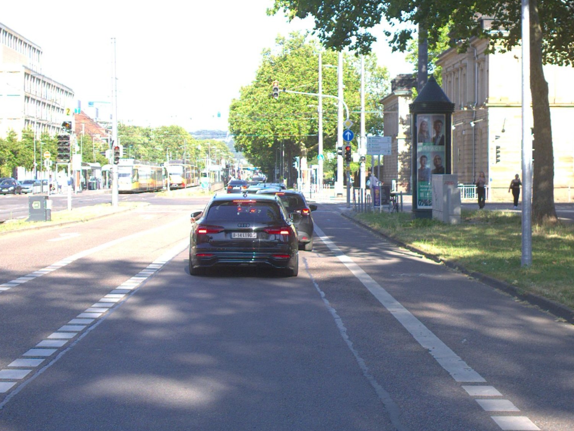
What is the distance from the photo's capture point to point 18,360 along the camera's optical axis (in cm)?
1155

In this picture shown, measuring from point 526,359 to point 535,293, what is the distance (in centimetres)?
611

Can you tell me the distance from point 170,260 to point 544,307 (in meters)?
10.8

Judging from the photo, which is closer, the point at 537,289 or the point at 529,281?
the point at 537,289

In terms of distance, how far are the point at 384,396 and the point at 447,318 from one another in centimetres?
615

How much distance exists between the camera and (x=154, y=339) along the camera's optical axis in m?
13.3

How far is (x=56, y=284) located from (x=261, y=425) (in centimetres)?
1182

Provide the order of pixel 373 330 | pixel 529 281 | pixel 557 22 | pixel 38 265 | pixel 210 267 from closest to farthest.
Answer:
pixel 373 330 → pixel 529 281 → pixel 210 267 → pixel 38 265 → pixel 557 22

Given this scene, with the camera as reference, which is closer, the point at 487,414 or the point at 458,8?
the point at 487,414

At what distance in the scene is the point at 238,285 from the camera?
66.8ft

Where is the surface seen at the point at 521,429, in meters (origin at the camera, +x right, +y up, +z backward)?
(1.56, -1.41, -8.63)

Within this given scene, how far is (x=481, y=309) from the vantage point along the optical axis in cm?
1690

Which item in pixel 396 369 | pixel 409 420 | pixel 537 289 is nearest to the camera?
pixel 409 420

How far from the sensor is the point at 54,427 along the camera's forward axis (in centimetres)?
842

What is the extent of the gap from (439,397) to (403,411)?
0.75 meters

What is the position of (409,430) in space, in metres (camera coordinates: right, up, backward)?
(0.81, -1.41, -8.61)

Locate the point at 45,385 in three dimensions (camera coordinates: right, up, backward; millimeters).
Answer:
(-1892, -1319, -10253)

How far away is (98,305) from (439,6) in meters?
21.0

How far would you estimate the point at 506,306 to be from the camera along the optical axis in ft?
57.4

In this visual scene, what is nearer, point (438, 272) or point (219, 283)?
point (219, 283)

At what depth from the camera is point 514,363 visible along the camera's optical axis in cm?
1186

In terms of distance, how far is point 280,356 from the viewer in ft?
39.9

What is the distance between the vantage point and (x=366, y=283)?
21.3 meters
